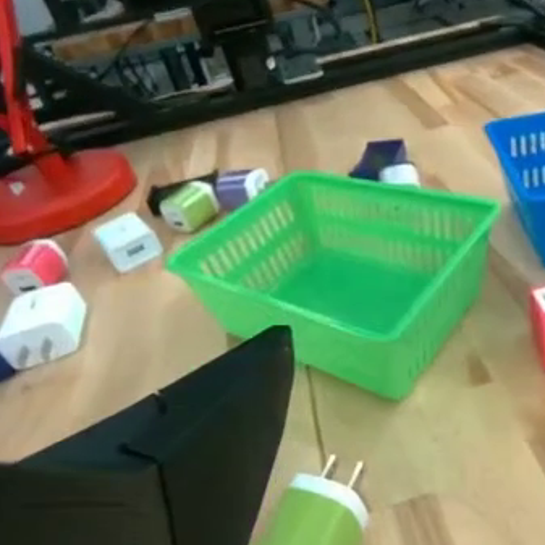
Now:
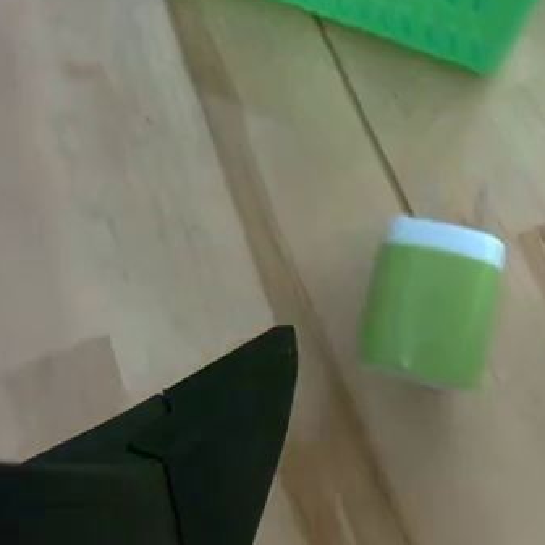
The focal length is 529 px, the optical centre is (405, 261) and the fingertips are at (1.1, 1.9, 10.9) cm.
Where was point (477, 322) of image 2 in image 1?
out of view
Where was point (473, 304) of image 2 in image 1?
[326, 532]
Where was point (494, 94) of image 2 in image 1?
[400, 413]
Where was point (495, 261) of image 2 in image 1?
[350, 505]
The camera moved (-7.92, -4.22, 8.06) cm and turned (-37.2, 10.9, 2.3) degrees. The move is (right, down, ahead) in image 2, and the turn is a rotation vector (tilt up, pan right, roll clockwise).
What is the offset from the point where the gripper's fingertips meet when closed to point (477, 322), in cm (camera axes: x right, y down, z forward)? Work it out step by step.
Same point in image 1: out of view, so can't triangulate
Depth ≈ 11.8 cm
Right of the camera = (x − centre x) × depth ÷ focal length = (477 − 405) × 11.8 ÷ 529 = 1.6 cm
Down from the camera = (y − centre y) × depth ÷ focal length = (322 − 261) × 11.8 ÷ 529 = 1.4 cm
Offset = (right, down, depth) − fingertips = (1.6, 1.4, 11.8) − (1.1, 1.9, 10.9) = (0.5, -0.5, 0.9) cm
Would closing now pinch that exact spot? maybe
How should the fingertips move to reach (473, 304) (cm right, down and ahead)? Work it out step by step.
Same point in image 1: (326, 532)
Lens distortion: small
With the camera's turn undone = (326, 532) rotated by (37.2, -10.9, -2.3) degrees = (233, 174)
Shift in x = 233 − 473 = -240 px
Pixels from centre = 233 − 405 = -172 px
Depth = (focal length × move right − pixels from centre × move ahead) ÷ shift = (529 × (-7.92) − (-172) × 8.06) ÷ (-240) = (-4189.68 − (-1386.32)) ÷ (-240) = -2803.36 ÷ (-240) = 11.7 cm
Right of the camera = (x − centre x) × depth ÷ focal length = (473 − 405) × 11.7 ÷ 529 = 1.5 cm
Down from the camera = (y − centre y) × depth ÷ focal length = (304 − 261) × 11.7 ÷ 529 = 1.0 cm
Offset = (right, down, depth) − fingertips = (1.5, 1.0, 11.7) − (1.1, 1.9, 10.9) = (0.4, -0.9, 0.8) cm
Would closing now pinch that exact spot? maybe
